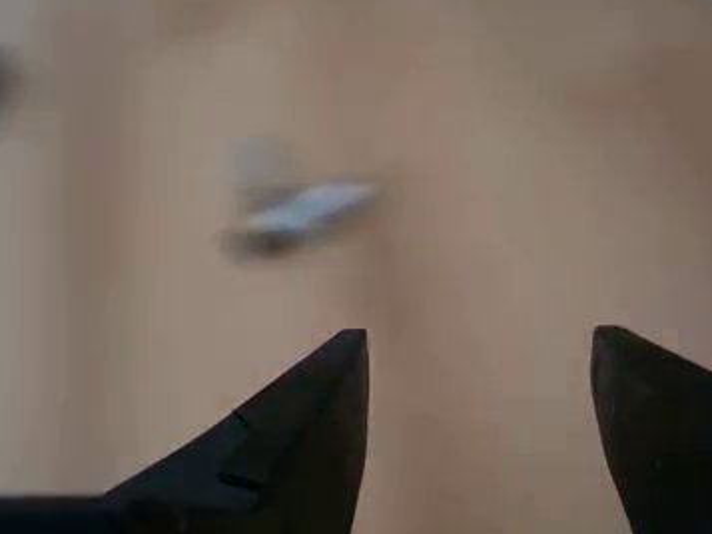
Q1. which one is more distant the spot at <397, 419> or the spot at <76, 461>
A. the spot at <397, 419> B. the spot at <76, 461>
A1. B.

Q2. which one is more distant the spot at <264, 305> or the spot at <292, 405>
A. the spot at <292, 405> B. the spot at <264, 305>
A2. B.

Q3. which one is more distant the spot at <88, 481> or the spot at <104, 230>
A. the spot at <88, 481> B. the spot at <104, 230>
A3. B.

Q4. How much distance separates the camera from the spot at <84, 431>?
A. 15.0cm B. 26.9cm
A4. B.

